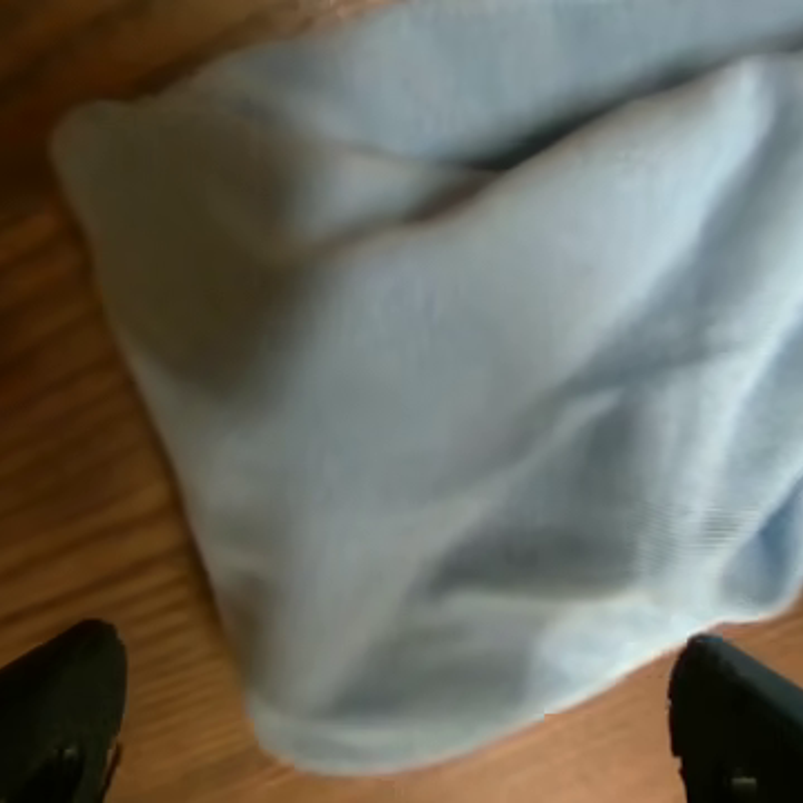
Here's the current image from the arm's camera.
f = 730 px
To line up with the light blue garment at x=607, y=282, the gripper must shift right.
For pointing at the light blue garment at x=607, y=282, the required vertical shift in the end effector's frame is up.
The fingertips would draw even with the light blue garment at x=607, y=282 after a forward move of 3 centimetres.
